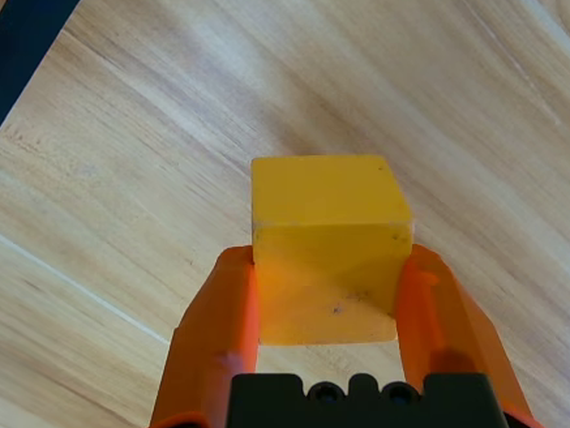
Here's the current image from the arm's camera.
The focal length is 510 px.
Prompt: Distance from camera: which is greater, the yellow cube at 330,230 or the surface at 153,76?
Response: the surface at 153,76

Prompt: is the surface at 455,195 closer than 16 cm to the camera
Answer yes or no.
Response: no

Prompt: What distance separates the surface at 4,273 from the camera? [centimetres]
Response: 24.0 cm

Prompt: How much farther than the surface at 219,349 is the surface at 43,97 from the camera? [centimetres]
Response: 10.2 cm

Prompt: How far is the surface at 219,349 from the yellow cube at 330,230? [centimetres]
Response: 4.2 cm

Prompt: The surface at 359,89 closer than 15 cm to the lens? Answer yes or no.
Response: no

